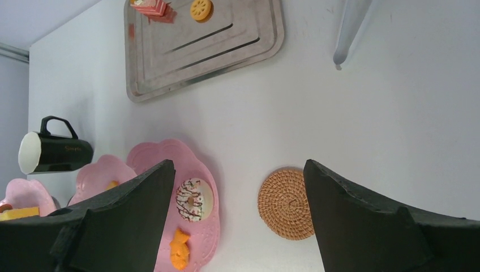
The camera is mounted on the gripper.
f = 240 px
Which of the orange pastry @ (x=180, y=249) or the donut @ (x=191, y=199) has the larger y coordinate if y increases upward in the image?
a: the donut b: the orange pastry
a: the donut

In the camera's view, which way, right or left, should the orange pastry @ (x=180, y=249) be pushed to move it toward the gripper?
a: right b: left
a: right

